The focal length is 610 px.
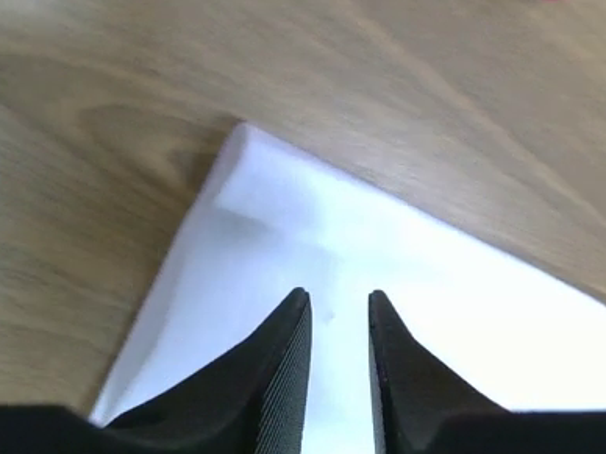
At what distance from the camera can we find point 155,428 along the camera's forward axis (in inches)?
2.75

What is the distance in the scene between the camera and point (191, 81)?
16.1cm

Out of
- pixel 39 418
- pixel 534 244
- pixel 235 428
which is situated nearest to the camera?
pixel 39 418

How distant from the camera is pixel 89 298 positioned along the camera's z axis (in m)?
0.169

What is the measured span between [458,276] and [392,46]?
0.252 ft

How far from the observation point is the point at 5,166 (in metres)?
0.154

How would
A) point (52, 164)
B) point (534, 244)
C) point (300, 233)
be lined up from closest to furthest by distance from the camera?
point (52, 164), point (300, 233), point (534, 244)

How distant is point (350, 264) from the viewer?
0.186 meters

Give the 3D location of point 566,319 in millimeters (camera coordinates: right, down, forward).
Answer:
(97, 34, 218)

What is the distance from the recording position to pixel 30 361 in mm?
168

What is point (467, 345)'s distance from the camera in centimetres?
20.7

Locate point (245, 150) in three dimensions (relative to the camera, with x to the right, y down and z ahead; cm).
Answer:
(-1.4, -2.0, 16.1)

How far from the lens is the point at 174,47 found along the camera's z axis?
0.518 feet

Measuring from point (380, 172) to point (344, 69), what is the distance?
33mm

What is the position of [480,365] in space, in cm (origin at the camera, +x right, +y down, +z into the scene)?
(6.3, 4.9, 21.2)

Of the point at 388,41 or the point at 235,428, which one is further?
the point at 388,41

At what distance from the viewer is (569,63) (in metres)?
0.196

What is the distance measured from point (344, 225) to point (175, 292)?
0.051 m

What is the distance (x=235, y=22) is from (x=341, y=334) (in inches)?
3.80

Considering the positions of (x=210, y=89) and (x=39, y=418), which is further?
(x=210, y=89)

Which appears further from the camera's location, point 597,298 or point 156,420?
point 597,298

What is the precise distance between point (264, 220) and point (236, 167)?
0.063 feet

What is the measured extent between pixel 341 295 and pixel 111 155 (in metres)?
0.077
